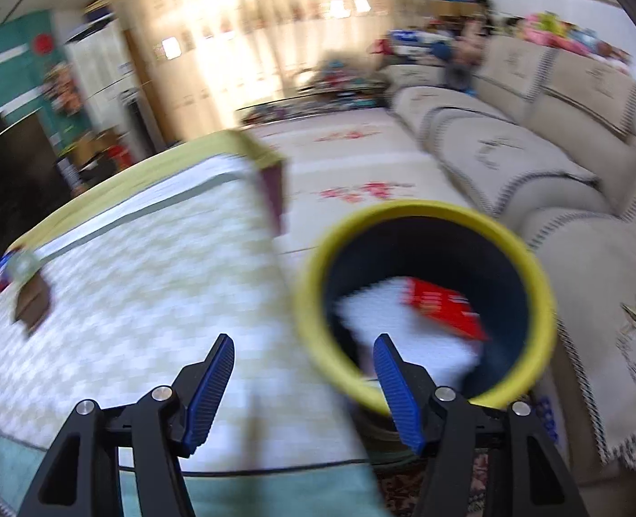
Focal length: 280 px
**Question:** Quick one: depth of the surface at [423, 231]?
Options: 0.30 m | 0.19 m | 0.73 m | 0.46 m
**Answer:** 0.30 m

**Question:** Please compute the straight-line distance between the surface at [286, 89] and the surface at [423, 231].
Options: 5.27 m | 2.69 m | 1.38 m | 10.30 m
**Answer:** 2.69 m

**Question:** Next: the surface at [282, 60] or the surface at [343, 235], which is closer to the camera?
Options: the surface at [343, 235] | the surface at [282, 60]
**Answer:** the surface at [343, 235]

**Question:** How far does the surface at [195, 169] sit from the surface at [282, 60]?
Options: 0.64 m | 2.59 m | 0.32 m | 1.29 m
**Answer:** 2.59 m

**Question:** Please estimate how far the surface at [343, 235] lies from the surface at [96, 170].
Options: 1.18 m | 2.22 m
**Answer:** 2.22 m

